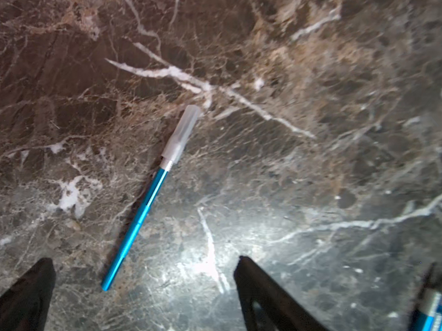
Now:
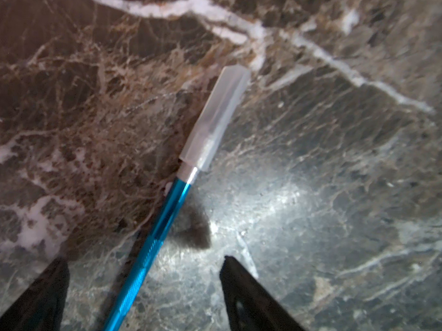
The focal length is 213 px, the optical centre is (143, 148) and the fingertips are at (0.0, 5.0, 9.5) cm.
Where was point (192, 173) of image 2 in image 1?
[168, 164]
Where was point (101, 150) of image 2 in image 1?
[115, 149]
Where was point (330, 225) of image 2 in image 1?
[258, 207]
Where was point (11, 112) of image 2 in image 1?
[65, 124]
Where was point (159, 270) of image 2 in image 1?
[147, 231]
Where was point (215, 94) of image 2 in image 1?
[182, 120]
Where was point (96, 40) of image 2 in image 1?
[117, 87]
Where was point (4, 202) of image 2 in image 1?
[53, 178]
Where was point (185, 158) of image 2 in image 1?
[164, 155]
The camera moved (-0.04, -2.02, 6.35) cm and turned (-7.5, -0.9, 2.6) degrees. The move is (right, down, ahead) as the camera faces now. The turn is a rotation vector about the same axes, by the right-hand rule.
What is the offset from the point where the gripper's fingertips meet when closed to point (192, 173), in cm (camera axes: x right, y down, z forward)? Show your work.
In image 1: (168, 164)
Lens distortion: small
With the camera's turn undone = (168, 164) rotated by (7.5, 0.9, -2.6) degrees = (171, 135)
Disparity in y = 135 - 173 = -38 px
Pixels from centre = 135 - 148 = -13 px
Depth = (focal length * move down - pixels from centre * move ahead) / disparity = (213 * (-2.02) - (-13) * 6.35) / (-38) = (-430.26 - (-82.55)) / (-38) = -347.71 / (-38) = 9.2 cm
Right of the camera = (x - centre x) * depth / focal length = (192 - 143) * 9.2 / 213 = 2.1 cm
Down from the camera = (y - centre y) * depth / focal length = (173 - 148) * 9.2 / 213 = 1.1 cm
From the fingertips = (right, down, depth) - fingertips = (2.1, 1.1, 9.2) - (0.0, 5.0, 9.5) = (2.1, -3.9, -0.3) cm
Between the fingers? no
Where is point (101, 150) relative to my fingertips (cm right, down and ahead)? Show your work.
In image 1: (115, 149)
Lens distortion: small
With the camera's turn undone = (115, 149) rotated by (7.5, 0.9, -2.6) degrees = (118, 122)
Disparity in y = 122 - 150 = -28 px
Pixels from centre = 122 - 148 = -26 px
Depth = (focal length * move down - pixels from centre * move ahead) / disparity = (213 * (-2.02) - (-26) * 6.35) / (-28) = (-430.26 - (-165.1)) / (-28) = -265.16 / (-28) = 9.5 cm
Right of the camera = (x - centre x) * depth / focal length = (101 - 143) * 9.5 / 213 = -1.9 cm
Down from the camera = (y - centre y) * depth / focal length = (150 - 148) * 9.5 / 213 = 0.1 cm
From the fingertips = (right, down, depth) - fingertips = (-1.9, 0.1, 9.5) - (0.0, 5.0, 9.5) = (-1.9, -4.9, 0.0) cm
Between the fingers? no
